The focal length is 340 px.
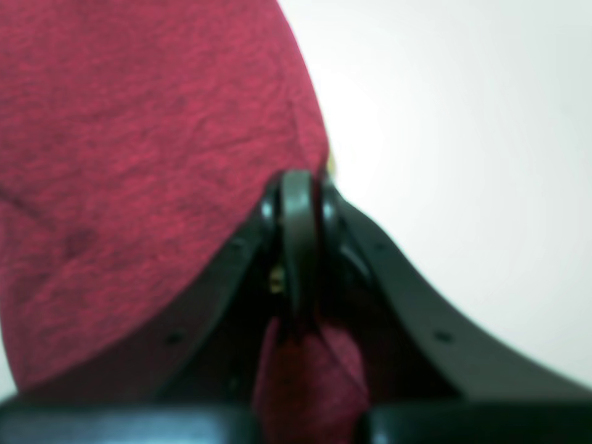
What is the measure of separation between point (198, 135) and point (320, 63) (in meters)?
0.053

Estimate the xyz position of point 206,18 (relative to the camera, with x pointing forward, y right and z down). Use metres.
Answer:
(0.137, -0.036, -0.082)

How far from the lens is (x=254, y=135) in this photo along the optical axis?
4.95 inches

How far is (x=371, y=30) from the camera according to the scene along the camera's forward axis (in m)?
0.127

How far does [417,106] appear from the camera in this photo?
0.388 feet

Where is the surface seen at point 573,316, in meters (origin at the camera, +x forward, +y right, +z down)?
(0.098, 0.085, 0.029)

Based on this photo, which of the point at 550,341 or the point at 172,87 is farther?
the point at 172,87

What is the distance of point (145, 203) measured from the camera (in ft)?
0.386

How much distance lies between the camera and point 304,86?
0.125 meters

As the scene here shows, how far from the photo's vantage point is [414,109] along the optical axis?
11.8 cm

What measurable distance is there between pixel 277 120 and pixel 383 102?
3.9 cm

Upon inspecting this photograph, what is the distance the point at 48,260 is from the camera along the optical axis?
11.3 centimetres

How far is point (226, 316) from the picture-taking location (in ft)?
0.219

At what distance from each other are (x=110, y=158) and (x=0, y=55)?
0.067 metres

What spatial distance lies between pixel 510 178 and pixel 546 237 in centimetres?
2.2

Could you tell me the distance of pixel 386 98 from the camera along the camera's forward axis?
120 mm

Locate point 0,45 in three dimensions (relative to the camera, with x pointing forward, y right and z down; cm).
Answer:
(14.0, -11.9, -7.1)

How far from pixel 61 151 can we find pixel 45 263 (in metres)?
0.044

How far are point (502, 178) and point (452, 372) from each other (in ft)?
0.280
